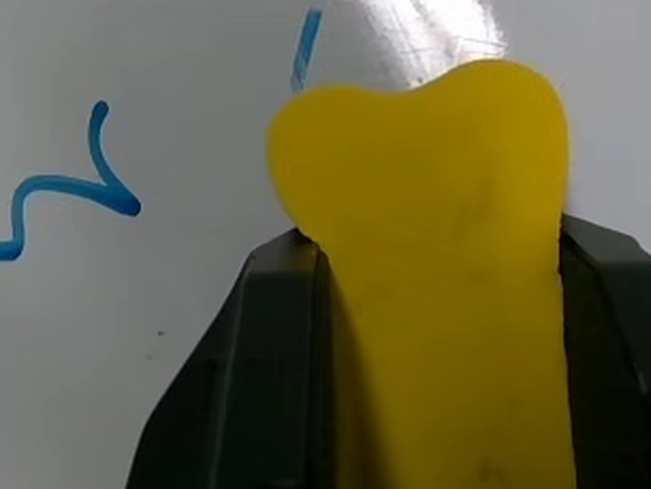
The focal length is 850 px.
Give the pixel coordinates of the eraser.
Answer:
[436, 306]

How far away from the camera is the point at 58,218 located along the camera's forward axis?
0.371ft

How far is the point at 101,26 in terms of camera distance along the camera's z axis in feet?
0.373

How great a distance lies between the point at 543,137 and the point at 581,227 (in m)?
0.011

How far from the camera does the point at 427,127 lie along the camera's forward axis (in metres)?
0.090

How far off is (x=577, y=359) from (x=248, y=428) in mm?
35

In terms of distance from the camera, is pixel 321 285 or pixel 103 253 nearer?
pixel 321 285

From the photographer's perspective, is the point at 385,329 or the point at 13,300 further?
the point at 13,300

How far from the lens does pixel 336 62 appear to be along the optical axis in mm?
111

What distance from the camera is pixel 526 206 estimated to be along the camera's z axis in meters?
0.088

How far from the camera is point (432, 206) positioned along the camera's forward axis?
8.9 cm

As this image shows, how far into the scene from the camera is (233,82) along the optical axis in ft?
0.366

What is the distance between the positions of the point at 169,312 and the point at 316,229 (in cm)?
2.9

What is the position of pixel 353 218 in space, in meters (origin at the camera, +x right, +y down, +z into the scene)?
(0.003, -0.003, 0.090)

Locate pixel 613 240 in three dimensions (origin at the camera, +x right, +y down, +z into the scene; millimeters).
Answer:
(30, 0, 88)

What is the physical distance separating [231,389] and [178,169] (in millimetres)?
48

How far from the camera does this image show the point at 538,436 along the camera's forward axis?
0.281 feet
